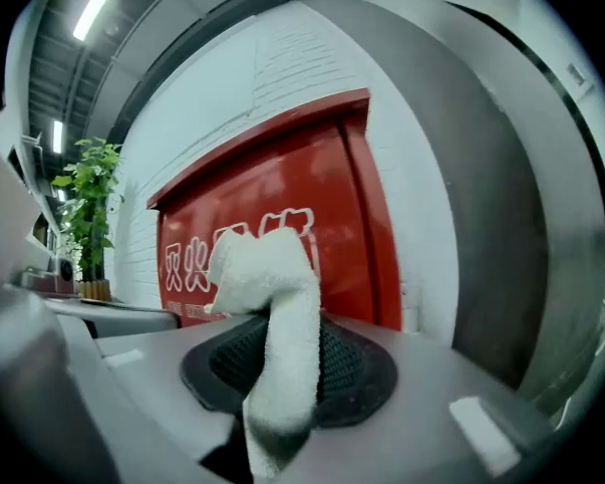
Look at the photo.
dist the white cloth at x=276, y=287 to the spot at x=241, y=306? A rough figure will do. Tell me briefly. 3 centimetres or so.
Which is the more faraway one, the white cloth at x=276, y=287 or the spot at x=204, y=164? Answer in a sentence. That would be the spot at x=204, y=164.
Is it the spot at x=232, y=191 or the spot at x=241, y=306 that's farther from the camera? Answer in a sentence. The spot at x=232, y=191, it's more distant.
Estimate depth: the spot at x=372, y=316. A rough figure will do. Answer in a sentence. It's 10 centimetres away.
How far is the spot at x=336, y=292 away from the spot at x=347, y=140? A rough figure will do. Tell me briefly. Around 13 centimetres, point to point.
Give me the depth of the spot at x=347, y=140. A rough figure will do. Tell me briefly. Close to 12 centimetres.
